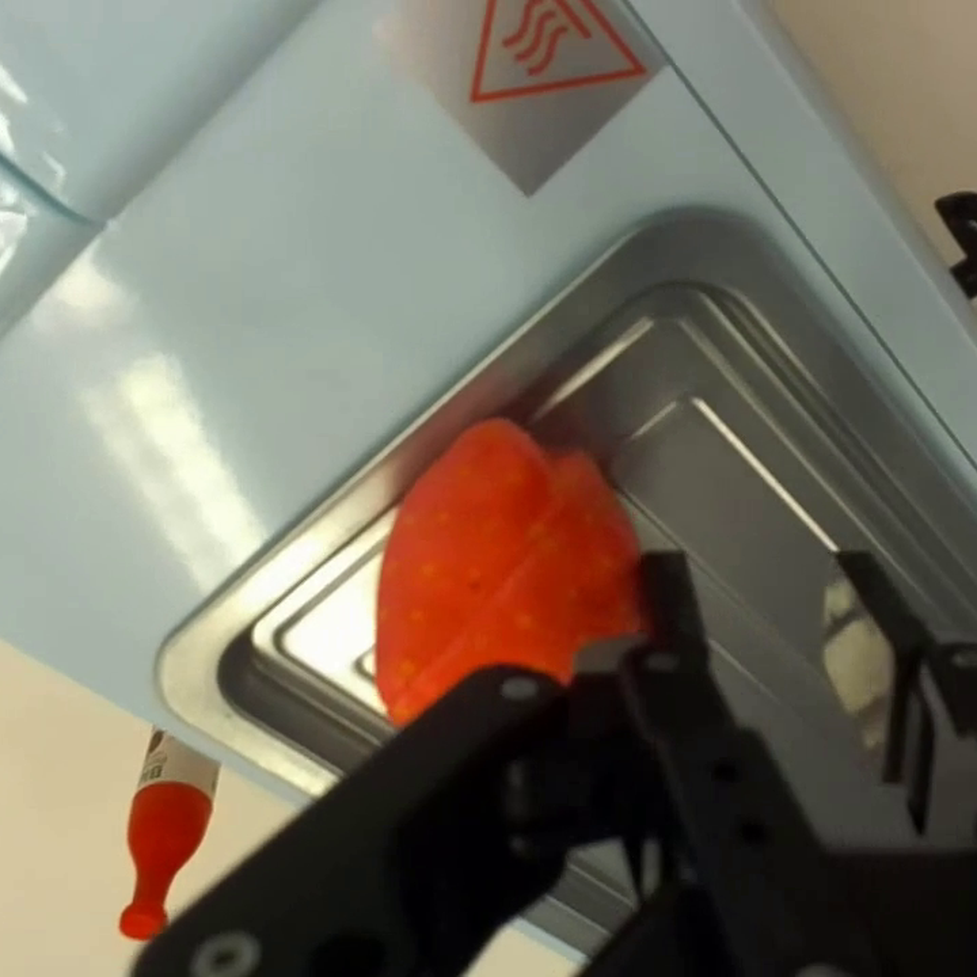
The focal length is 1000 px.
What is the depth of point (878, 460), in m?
0.201
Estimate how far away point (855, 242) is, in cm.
17.8
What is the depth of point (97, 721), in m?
0.475
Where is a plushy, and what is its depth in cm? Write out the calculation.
Position in the image: (500, 557)
Edges: (376, 591), (629, 521)
Size in the image = √((629 - 376)² + (591 - 521)²) = 263 px
Physical size ≈ 4.5 cm
Distance = focal length · physical size / size in the image = 1000 · 4.5 / 263 = 17.1 cm
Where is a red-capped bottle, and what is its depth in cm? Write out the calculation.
Position in the image: (167, 829)
Edges: (126, 829), (197, 849)
Size in the image = √((197 - 126)² + (849 - 829)²) = 74 px
Physical size ≈ 3.0 cm
Distance = focal length · physical size / size in the image = 1000 · 3.0 / 74 = 40.5 cm
